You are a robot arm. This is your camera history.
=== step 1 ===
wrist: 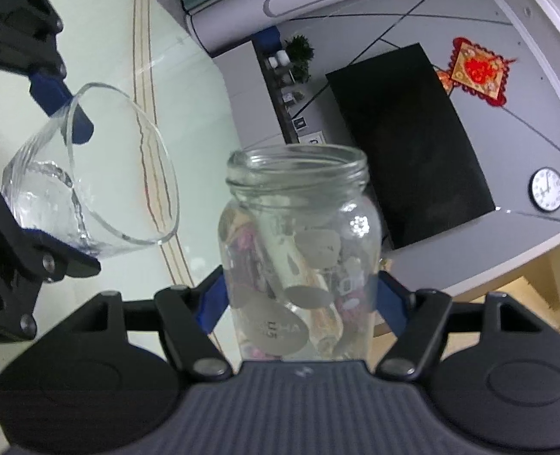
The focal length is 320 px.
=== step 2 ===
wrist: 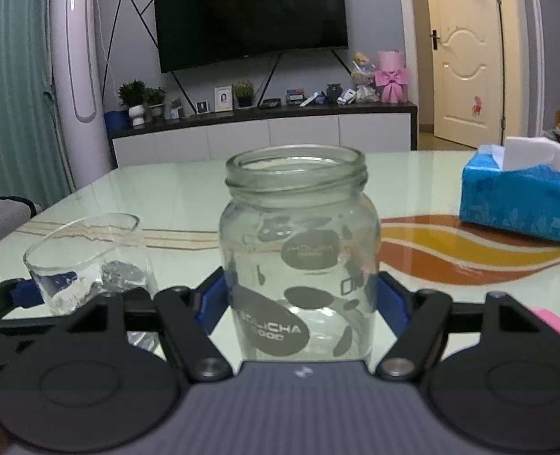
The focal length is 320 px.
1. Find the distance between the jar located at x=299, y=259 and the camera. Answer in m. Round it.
0.1 m.
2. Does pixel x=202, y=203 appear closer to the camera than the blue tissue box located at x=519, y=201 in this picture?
No.
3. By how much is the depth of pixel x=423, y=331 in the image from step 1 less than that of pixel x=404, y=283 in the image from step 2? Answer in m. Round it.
0.2 m.
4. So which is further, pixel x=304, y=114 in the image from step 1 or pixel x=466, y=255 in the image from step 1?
Pixel x=304, y=114 in the image from step 1.
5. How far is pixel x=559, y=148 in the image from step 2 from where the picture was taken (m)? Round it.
0.2 m.
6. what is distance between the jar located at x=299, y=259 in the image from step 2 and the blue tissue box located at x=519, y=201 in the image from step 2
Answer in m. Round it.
0.3 m.
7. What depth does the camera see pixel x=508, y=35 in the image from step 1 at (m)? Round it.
1.7 m.
